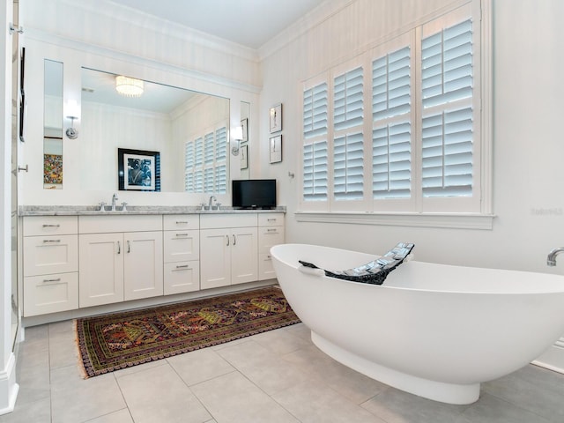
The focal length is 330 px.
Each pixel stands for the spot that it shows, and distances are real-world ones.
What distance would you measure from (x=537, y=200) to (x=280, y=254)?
5.64 feet

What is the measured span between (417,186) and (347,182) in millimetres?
735

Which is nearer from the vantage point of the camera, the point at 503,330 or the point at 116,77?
the point at 503,330

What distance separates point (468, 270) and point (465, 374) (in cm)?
72

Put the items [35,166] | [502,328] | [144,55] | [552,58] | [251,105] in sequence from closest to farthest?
1. [502,328]
2. [552,58]
3. [35,166]
4. [144,55]
5. [251,105]

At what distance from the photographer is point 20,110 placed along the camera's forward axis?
228 cm

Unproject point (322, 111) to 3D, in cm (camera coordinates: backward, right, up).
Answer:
(-341, 42, 105)

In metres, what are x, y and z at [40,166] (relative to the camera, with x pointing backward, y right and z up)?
(-2.93, -2.18, 0.40)

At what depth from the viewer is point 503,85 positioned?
80.7 inches

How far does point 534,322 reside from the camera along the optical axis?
4.04ft

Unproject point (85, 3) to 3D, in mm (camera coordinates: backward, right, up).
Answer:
(-3199, -1934, 2038)

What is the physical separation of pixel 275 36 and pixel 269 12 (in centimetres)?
50

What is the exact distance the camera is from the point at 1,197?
149cm

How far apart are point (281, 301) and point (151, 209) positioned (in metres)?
1.70

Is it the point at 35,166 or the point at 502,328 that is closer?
the point at 502,328

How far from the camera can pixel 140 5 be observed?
132 inches

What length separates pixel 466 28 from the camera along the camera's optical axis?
2.21 meters

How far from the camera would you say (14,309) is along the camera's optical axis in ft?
6.47

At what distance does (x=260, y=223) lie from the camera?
3.81 m

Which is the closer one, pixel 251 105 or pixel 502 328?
pixel 502 328

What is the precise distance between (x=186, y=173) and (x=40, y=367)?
233 cm

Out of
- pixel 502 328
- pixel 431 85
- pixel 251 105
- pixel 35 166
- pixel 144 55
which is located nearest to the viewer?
pixel 502 328

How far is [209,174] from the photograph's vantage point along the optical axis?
399 cm
